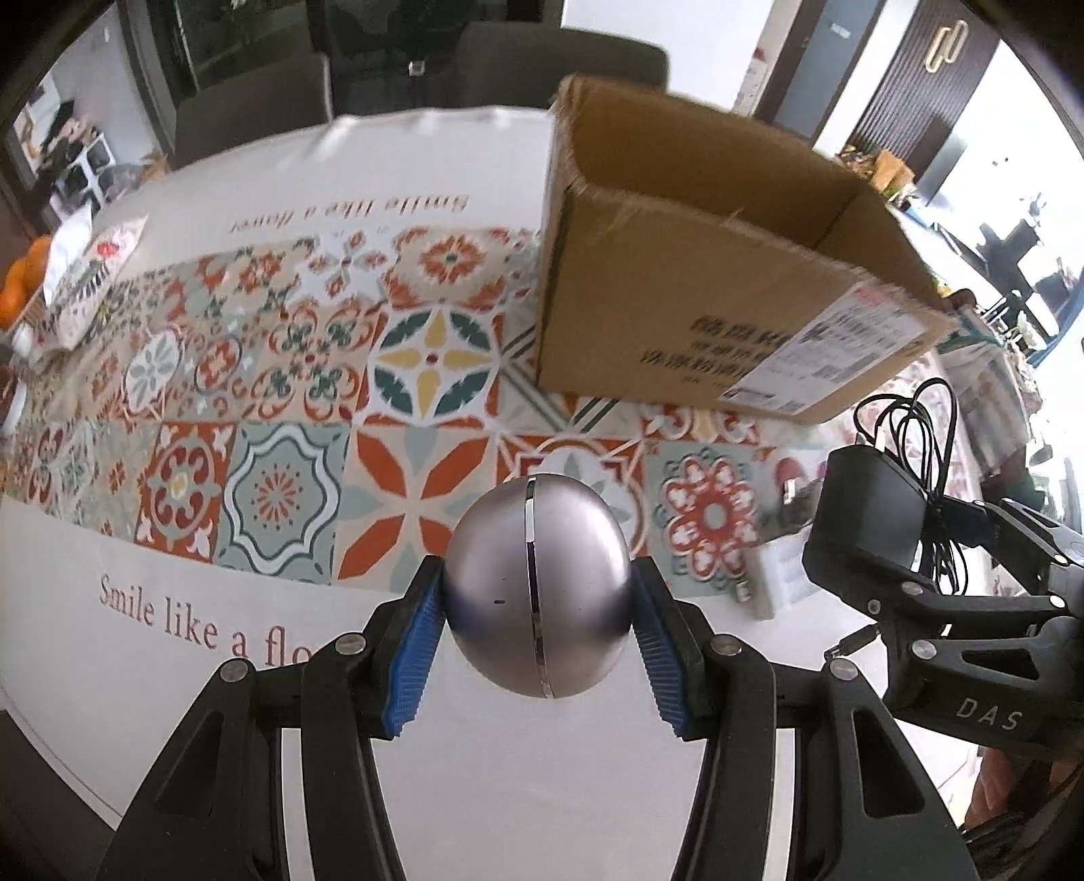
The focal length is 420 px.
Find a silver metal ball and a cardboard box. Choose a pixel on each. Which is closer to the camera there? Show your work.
Silver metal ball: pixel (536, 561), depth ≈ 9.7 cm
Cardboard box: pixel (717, 264), depth ≈ 14.2 cm
Comparison: 9.7 < 14.2
Answer: silver metal ball
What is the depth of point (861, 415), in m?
0.284
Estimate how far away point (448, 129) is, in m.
0.385
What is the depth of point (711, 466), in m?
0.252
